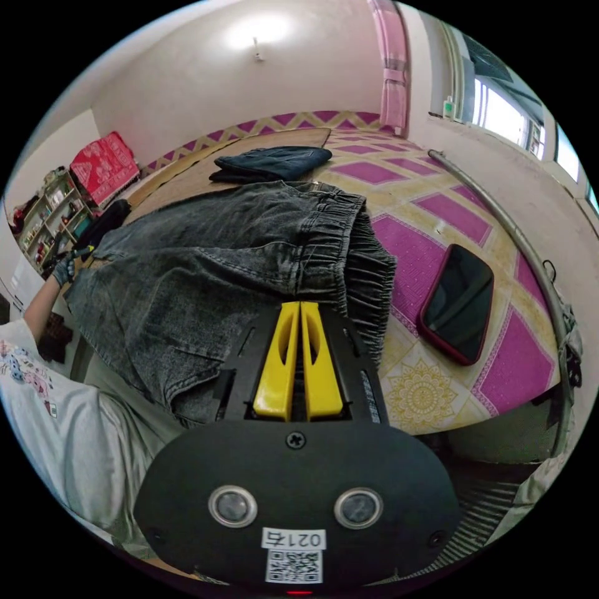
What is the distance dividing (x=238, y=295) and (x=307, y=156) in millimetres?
418

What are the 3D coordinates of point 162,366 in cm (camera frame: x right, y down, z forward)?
(-15.1, 7.0, 15.4)

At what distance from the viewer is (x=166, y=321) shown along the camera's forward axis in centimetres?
17.9

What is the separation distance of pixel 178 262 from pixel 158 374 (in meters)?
0.140

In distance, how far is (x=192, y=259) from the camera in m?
0.187

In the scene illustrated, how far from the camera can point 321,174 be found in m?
0.374

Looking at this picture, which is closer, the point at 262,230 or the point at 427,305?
the point at 427,305

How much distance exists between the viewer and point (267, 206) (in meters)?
0.251

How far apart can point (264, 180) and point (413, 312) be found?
392mm

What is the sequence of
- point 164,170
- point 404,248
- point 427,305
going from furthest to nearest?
point 164,170 > point 404,248 > point 427,305

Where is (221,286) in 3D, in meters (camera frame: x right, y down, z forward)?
(-0.081, -0.018, 0.175)

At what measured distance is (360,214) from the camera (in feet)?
0.735

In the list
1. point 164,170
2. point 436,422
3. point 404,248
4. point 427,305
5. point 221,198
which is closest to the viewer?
point 436,422

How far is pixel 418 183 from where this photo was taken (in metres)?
0.334

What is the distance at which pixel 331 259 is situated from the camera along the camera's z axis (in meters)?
0.156

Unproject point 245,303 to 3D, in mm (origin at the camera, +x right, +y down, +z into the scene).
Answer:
(-52, 0, 171)

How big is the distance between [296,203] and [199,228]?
18.7 centimetres

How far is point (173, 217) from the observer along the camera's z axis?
0.344 meters

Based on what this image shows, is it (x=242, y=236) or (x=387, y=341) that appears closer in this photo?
(x=387, y=341)

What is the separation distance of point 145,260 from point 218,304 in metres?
0.216

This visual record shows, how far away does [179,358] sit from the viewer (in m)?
0.160

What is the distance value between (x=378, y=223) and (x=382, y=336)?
0.641ft

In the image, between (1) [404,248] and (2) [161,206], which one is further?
(2) [161,206]
